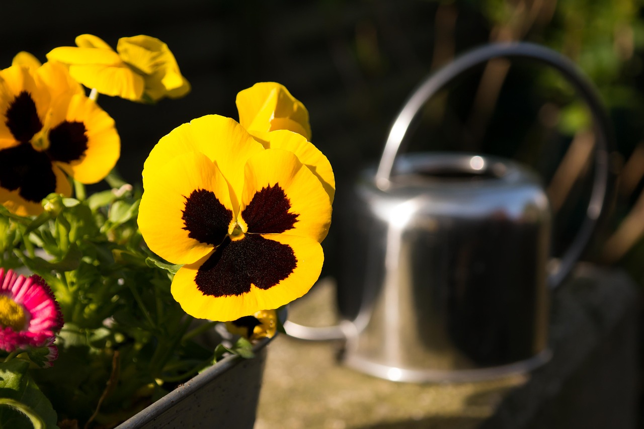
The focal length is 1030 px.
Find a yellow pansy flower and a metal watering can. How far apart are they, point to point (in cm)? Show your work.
Yellow pansy flower: at (234, 217), depth: about 31.4 cm
Metal watering can: at (455, 252), depth: about 57.2 cm
Offset across the image: about 10.2 cm
Depth offset = 57.2 - 31.4 = 25.8 cm
Straight-line distance = sqrt(offset across the image^2 + depth offset^2) = sqrt(10.2^2 + 25.8^2) = 27.7 cm
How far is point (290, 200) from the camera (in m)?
0.306
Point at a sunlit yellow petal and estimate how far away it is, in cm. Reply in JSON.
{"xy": [255, 293], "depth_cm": 30.8}
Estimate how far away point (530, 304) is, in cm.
59.2
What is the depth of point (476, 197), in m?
0.583
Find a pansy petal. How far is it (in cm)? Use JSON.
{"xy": [248, 277], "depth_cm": 31.0}
